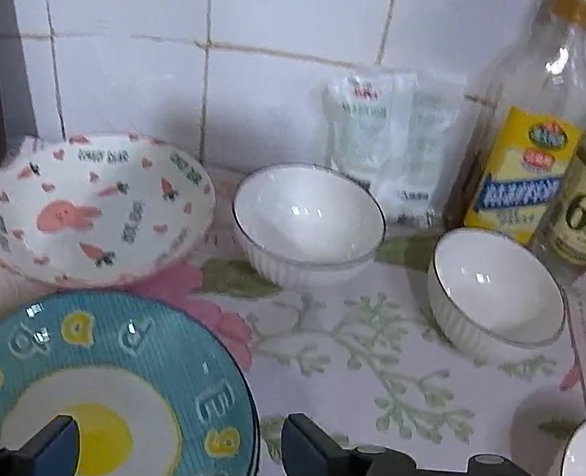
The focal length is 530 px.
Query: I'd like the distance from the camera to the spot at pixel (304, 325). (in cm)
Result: 40.8
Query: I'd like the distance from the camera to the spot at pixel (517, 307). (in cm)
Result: 42.7
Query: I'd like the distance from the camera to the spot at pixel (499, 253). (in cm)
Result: 43.6
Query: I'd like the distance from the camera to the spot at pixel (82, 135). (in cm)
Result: 52.6
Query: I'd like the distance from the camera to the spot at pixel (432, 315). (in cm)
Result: 43.8
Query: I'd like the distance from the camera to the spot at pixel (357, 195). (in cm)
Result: 44.6
